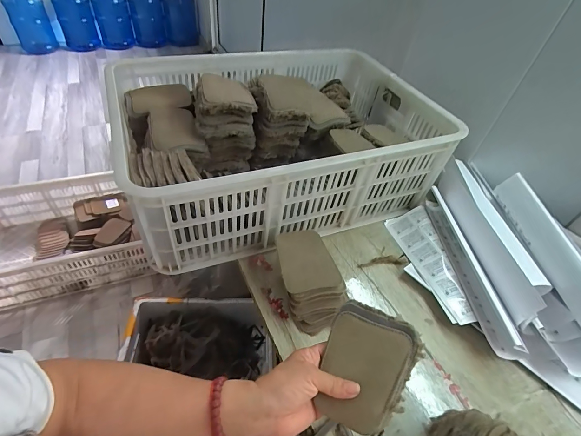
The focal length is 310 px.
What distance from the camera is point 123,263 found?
1078 mm

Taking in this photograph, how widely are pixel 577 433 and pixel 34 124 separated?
2.66m

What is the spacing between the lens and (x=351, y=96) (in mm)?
908

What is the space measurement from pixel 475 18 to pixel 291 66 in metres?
0.52

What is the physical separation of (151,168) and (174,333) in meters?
0.55

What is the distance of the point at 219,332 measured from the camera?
0.87 m

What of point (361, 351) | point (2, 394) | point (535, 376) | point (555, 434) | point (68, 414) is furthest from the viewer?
point (535, 376)

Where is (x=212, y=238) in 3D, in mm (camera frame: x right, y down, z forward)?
(-130, 35, 512)

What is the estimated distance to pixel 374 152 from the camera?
52.2 centimetres

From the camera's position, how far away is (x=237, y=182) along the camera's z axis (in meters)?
0.43

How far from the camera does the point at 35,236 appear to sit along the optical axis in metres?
1.24

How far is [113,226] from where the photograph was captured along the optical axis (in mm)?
1197

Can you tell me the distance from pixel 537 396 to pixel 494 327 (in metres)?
0.10

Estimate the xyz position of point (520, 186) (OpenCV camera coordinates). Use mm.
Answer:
(445, -60, 636)

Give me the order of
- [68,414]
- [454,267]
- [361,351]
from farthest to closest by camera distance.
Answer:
1. [454,267]
2. [361,351]
3. [68,414]

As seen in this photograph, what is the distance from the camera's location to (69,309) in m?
1.04

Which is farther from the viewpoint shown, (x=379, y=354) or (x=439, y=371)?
(x=439, y=371)

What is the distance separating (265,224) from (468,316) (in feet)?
1.20

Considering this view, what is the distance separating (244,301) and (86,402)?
0.65m

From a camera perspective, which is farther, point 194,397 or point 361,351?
point 361,351

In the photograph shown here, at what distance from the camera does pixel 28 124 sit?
1906mm

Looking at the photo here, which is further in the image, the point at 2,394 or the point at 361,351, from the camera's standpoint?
the point at 361,351

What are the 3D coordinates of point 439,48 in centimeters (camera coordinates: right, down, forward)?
(42.7, -48.8, 94.5)
